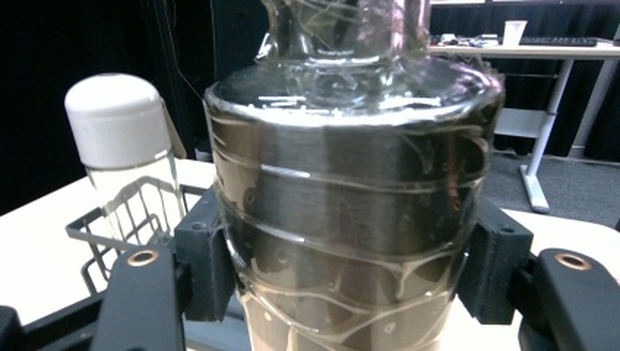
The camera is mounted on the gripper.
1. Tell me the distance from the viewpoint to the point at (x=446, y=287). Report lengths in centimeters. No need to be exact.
7
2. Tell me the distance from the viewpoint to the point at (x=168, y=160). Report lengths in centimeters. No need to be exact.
24
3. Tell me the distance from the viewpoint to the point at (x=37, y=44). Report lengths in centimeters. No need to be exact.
105
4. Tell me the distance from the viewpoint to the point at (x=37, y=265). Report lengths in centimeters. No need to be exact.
36
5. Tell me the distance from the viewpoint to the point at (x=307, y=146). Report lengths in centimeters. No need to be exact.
5
